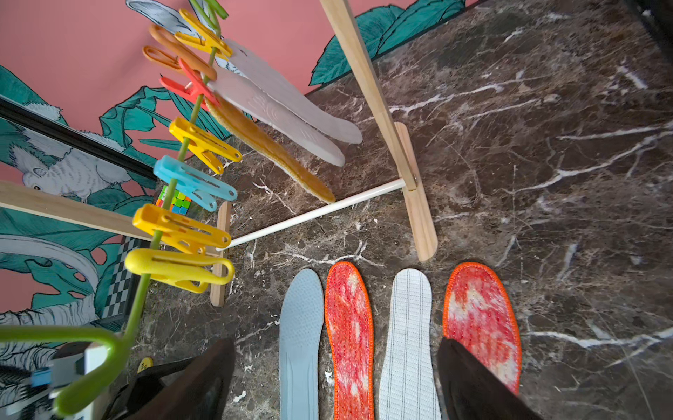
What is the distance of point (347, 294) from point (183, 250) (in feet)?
0.816

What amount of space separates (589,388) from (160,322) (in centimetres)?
74.7

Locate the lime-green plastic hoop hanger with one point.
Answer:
(72, 333)

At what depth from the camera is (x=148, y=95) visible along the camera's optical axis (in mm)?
577

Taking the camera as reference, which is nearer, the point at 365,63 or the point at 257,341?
the point at 365,63

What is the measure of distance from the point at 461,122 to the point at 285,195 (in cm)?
33.8

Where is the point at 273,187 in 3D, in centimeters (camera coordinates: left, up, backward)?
(13.1, 5.9, -51.8)

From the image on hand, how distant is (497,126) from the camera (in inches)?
13.18

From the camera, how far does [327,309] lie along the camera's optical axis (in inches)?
14.40

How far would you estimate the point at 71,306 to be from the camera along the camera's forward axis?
603mm

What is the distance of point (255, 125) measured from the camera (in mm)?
270

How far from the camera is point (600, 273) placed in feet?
0.797

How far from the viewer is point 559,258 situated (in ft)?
0.859

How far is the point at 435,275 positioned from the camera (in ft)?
1.036

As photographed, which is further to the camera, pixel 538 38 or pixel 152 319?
pixel 152 319

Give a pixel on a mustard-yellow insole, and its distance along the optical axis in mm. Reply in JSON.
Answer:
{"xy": [269, 147], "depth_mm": 273}

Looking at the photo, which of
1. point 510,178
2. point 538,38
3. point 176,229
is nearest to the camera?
point 176,229

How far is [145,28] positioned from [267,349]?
0.607 m

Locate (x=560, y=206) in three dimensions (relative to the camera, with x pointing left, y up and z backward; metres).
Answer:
(-0.266, 0.011, -0.275)

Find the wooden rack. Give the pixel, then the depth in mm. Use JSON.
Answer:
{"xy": [364, 80], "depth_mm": 184}
